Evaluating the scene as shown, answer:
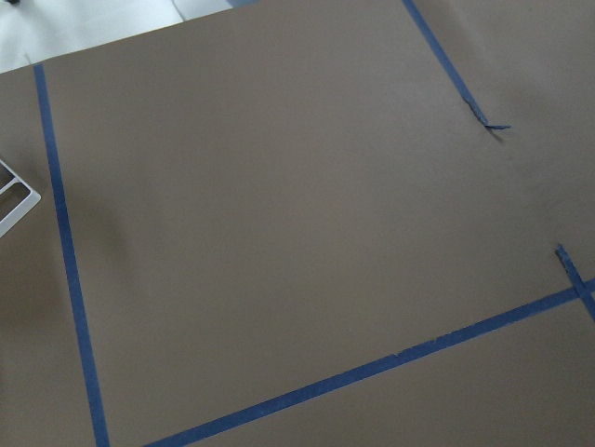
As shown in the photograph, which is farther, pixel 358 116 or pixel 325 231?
pixel 358 116

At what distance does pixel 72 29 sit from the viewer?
0.589 metres

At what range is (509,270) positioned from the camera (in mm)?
368

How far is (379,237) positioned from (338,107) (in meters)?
0.139

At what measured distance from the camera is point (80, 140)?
1.375ft

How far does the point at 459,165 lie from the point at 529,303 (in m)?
0.135

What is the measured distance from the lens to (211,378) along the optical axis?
13.52 inches

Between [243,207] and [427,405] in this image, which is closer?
[427,405]

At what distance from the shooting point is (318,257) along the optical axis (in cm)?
37.5

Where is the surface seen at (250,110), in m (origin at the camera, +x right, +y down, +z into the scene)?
(-0.047, -0.114, 0.428)

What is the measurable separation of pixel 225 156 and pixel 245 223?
0.231ft

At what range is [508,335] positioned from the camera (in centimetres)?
35.0

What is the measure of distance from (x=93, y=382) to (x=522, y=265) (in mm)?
367

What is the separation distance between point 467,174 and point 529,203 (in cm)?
6.0

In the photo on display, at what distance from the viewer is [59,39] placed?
1.915 feet

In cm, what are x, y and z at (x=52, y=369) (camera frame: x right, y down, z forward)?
(-19.8, 11.6, 34.8)

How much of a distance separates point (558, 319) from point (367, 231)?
0.170m

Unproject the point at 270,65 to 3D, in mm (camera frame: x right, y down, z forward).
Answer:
(-29, -165, 446)

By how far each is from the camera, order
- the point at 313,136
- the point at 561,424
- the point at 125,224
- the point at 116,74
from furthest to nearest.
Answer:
1. the point at 116,74
2. the point at 313,136
3. the point at 125,224
4. the point at 561,424

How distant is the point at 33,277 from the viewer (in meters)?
0.374

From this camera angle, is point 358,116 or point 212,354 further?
point 358,116

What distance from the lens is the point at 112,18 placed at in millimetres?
593

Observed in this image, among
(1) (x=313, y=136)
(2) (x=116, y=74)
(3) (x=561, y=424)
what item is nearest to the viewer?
(3) (x=561, y=424)
